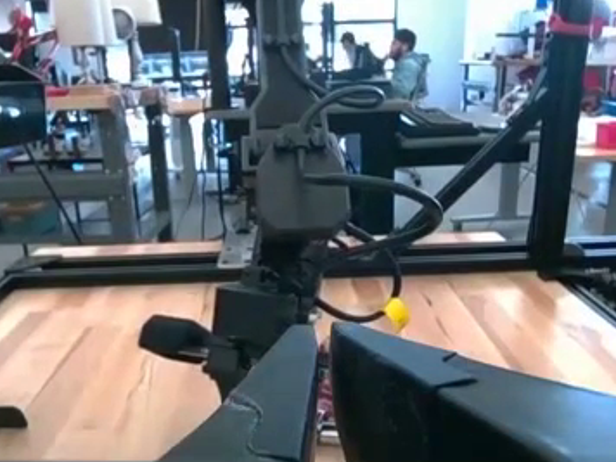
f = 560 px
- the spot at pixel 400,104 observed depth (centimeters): 126.9
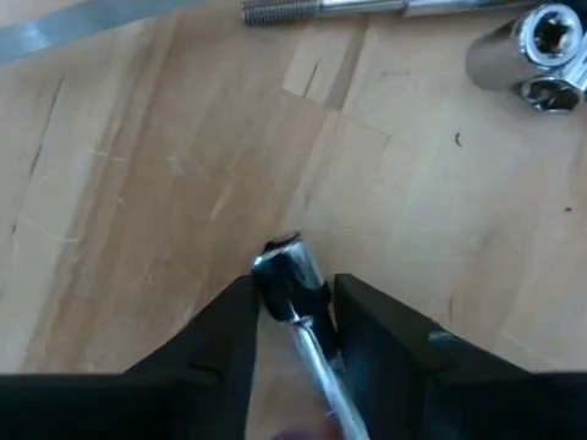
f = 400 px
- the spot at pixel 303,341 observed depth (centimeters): 9.9
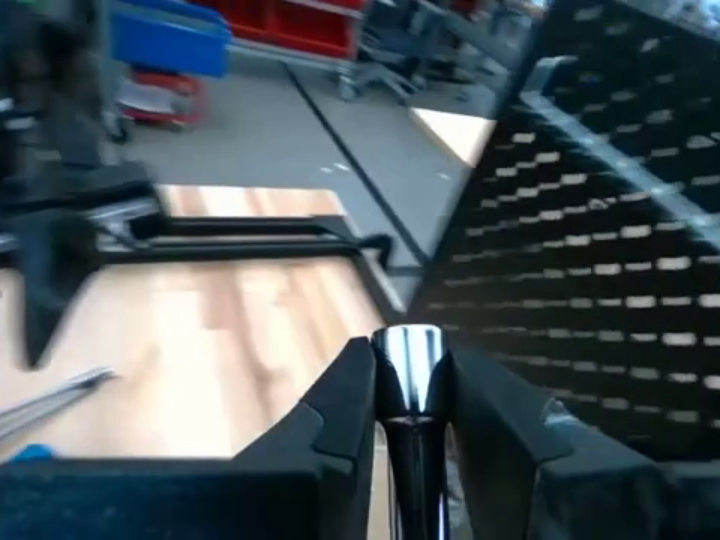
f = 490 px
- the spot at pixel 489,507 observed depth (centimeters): 7.4
